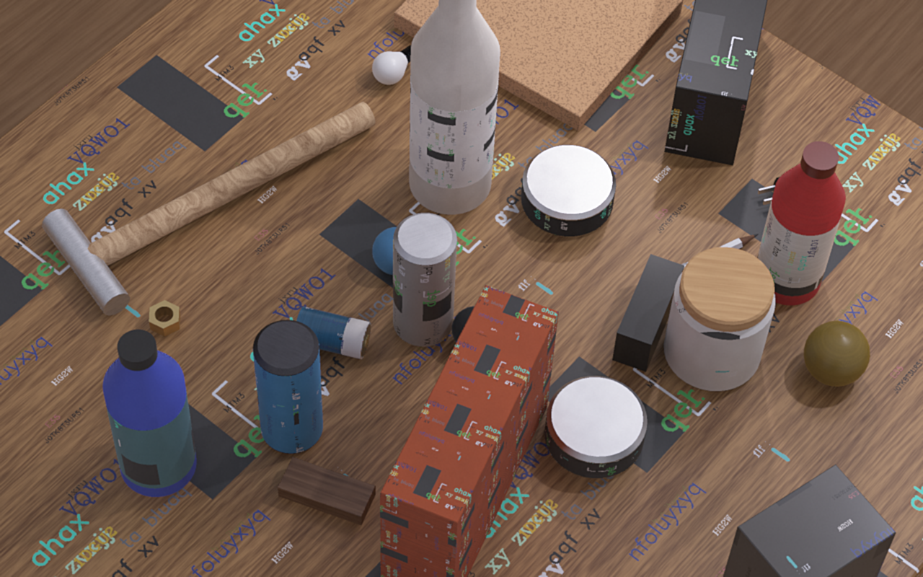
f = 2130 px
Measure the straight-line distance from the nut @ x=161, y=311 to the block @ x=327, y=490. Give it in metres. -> Looks like 0.24 m.
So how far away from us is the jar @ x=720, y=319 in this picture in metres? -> That's 1.76 m.
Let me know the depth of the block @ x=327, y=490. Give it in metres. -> About 1.76 m from the camera.
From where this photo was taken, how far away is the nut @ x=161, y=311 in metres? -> The nut @ x=161, y=311 sits about 1.87 m away.
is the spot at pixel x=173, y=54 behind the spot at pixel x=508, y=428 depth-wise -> yes
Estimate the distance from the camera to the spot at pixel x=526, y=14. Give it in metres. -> It's 2.05 m away.
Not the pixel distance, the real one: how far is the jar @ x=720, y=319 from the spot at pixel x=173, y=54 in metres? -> They're about 0.62 m apart.
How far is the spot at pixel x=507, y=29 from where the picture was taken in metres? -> 2.04 m, roughly.
